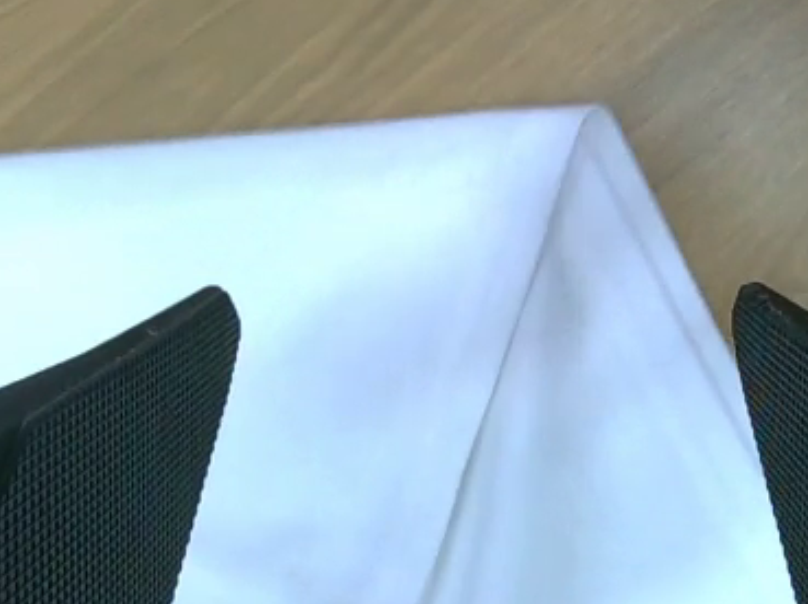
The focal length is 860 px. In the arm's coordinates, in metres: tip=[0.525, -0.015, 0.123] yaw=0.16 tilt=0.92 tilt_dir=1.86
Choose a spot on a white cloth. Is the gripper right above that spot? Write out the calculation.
White cloth: at (487, 495)
Going straight down, the gripper lands at: (556, 271)
Gap right in the image ≈ -0.022 m
Gap up in the image ≈ -0.069 m
Image right, in the arm's axes = (cos(yaw), sin(yaw)) = (cos(0.16), sin(0.16)) = (0.987, 0.159)
Image up, in the arm's axes = (-sin(yaw), cos(yaw)) = (-0.159, 0.987)
Move = gap right * image right + gap up * image up = -0.022 * (0.987, 0.159) + (-0.069) * (-0.159, 0.987) = (-0.011, -0.072) m
New position = tip + move = (0.525, -0.015) + (-0.011, -0.072) = (0.514, -0.087) m
Length of the move = sqrt((-0.011)^2 + (-0.072)^2) = 0.073 m
Lined up (within 0.02 m)? 0.073 >= 0.02, so no
